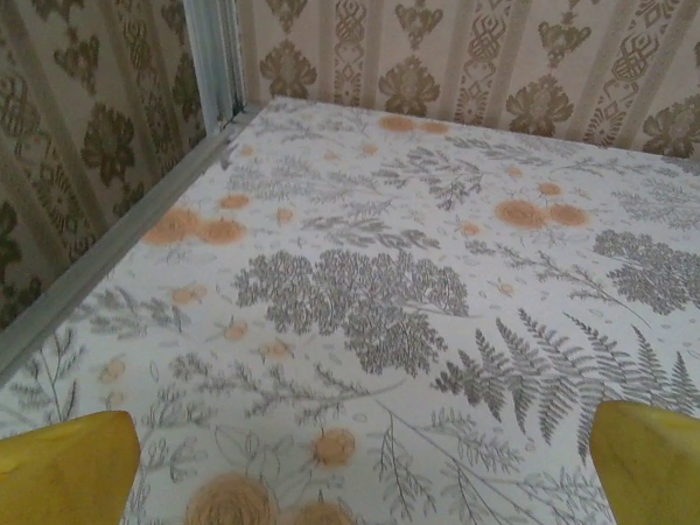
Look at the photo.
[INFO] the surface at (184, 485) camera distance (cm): 20.8
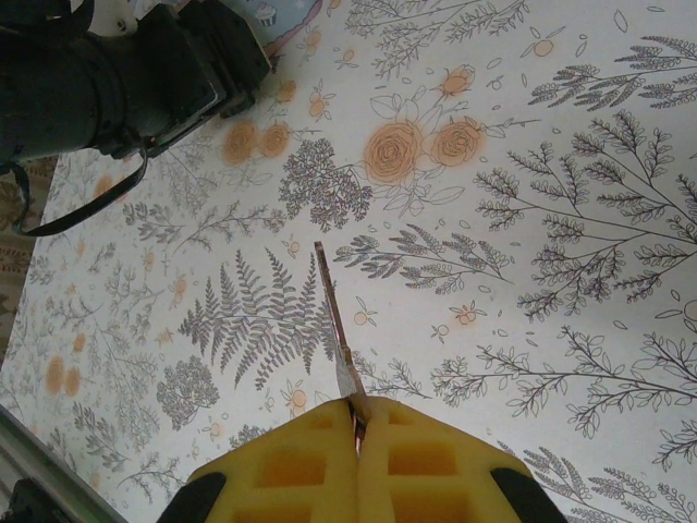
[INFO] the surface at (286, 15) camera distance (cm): 31.3
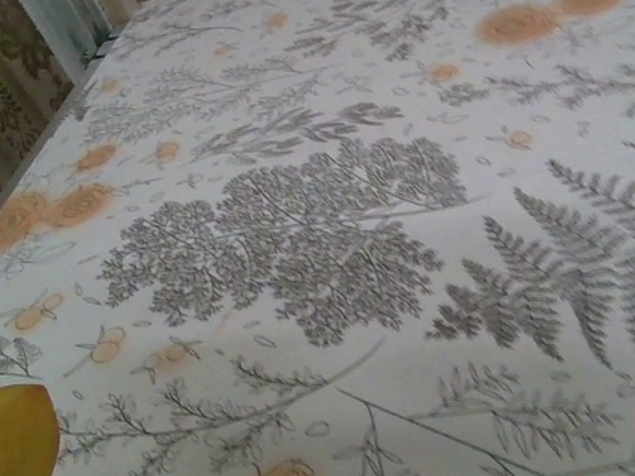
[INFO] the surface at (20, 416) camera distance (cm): 8.7
